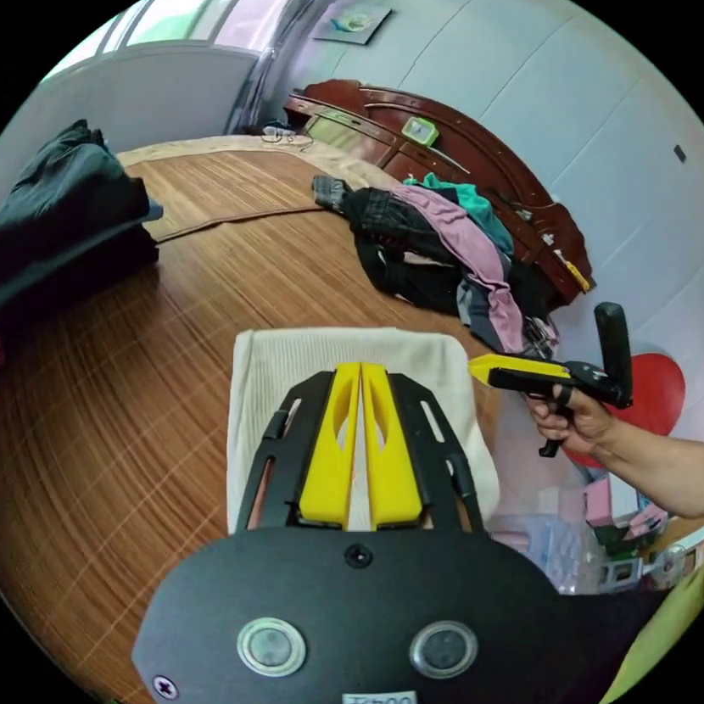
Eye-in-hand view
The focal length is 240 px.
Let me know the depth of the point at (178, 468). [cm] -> 20.0 cm
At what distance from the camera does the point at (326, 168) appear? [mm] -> 1033 mm
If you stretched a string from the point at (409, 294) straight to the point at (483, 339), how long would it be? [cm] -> 26.1 cm
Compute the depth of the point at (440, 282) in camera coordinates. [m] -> 0.666 m
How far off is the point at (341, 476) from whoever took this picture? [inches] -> 2.7 in
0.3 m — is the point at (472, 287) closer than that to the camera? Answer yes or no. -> No
